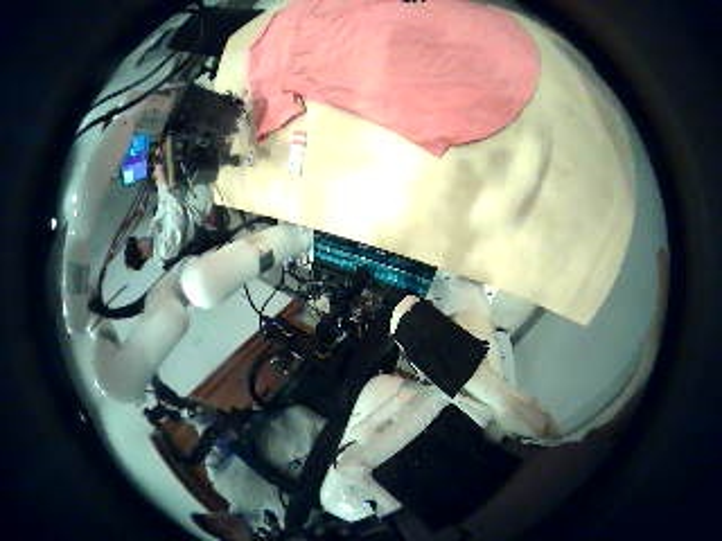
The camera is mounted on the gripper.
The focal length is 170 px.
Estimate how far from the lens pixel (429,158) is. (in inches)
roughly 8.6 in

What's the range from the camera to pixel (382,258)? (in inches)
roughly 15.7 in

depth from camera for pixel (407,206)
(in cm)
roughly 27.1 cm

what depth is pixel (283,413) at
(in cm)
roughly 43.6 cm

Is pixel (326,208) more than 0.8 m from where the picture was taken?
nope

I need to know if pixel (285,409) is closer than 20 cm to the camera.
nope

